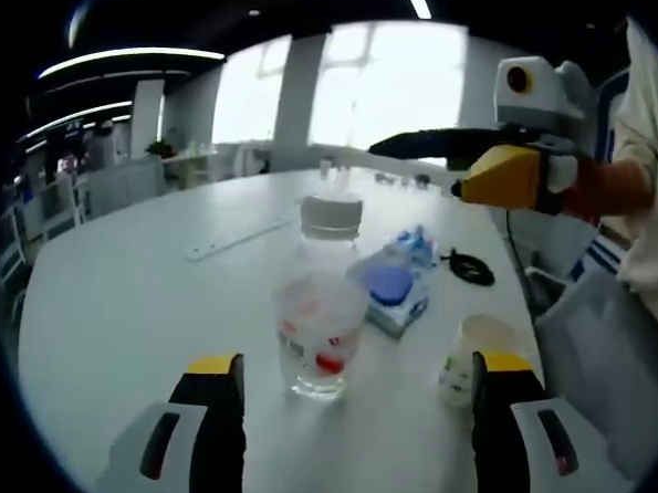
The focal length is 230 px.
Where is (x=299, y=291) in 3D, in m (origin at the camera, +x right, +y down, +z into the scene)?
(-0.016, 0.024, 0.124)

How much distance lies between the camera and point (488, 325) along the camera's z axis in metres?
0.17

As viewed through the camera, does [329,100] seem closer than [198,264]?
No

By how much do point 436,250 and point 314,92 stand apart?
2882 millimetres

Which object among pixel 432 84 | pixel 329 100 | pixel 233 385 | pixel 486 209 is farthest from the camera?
pixel 329 100

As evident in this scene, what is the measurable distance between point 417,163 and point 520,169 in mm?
2501

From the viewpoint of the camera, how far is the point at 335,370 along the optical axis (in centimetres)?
14.4

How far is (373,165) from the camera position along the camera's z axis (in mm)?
2520

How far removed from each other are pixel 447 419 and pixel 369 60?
3051mm

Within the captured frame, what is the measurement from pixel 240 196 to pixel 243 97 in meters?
3.44

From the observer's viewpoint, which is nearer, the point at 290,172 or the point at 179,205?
the point at 179,205

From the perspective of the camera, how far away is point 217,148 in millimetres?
2836

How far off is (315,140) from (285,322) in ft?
9.80

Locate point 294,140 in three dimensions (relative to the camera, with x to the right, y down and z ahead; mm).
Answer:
(-483, -1416, 2917)

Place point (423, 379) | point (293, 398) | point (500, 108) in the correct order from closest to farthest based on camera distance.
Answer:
point (500, 108)
point (293, 398)
point (423, 379)

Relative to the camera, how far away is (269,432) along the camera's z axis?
14.6cm

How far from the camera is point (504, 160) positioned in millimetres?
68

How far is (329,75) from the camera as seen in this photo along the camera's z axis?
2382 mm

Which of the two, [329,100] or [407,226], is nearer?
[407,226]

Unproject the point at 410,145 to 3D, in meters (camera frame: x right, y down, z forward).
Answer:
(0.067, -0.086, 0.176)

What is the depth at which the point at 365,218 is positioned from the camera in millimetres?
678

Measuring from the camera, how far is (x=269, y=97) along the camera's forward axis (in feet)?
9.49

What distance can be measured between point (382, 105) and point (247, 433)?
109.72 inches
